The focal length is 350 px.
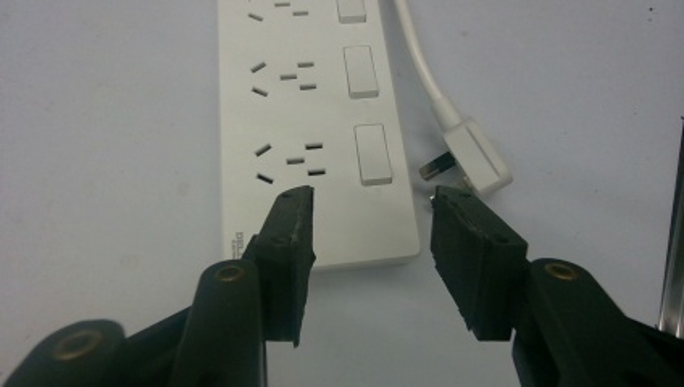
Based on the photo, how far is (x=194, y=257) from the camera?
0.171 metres

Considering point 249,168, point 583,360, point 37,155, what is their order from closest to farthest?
point 583,360, point 249,168, point 37,155

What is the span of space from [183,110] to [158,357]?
161 millimetres

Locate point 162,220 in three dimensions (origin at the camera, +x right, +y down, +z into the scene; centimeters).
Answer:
(-9.0, 1.4, 17.5)

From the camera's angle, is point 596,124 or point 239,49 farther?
point 596,124

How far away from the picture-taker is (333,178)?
0.159 m

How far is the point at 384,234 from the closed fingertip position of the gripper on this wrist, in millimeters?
43

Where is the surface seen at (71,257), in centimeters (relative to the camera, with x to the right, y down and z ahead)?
(-13.1, 3.1, 16.9)

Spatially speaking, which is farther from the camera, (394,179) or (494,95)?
(494,95)

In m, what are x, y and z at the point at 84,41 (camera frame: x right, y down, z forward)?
(-0.149, -0.088, 0.202)

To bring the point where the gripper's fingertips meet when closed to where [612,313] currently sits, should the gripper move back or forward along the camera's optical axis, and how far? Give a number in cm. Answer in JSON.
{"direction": "back", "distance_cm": 5.5}

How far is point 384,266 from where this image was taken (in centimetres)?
17.3

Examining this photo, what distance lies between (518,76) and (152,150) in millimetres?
212

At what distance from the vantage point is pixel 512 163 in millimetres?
192

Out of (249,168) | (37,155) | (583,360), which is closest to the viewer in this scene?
(583,360)

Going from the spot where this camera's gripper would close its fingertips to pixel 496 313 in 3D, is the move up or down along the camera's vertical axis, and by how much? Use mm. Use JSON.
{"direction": "down", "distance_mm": 19}

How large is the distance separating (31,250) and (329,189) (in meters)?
0.149

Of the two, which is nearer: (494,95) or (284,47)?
(284,47)

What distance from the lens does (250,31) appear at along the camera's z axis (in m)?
0.179

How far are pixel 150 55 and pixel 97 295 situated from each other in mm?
133

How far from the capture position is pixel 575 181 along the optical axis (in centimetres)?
19.1

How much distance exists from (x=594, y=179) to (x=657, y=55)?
99mm

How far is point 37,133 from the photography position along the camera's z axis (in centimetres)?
18.5

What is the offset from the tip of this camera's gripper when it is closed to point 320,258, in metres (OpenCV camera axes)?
(-0.018, 0.021, 0.037)

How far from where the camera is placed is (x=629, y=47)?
21.7 centimetres

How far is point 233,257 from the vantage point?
0.485 ft

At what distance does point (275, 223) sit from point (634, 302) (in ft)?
0.632
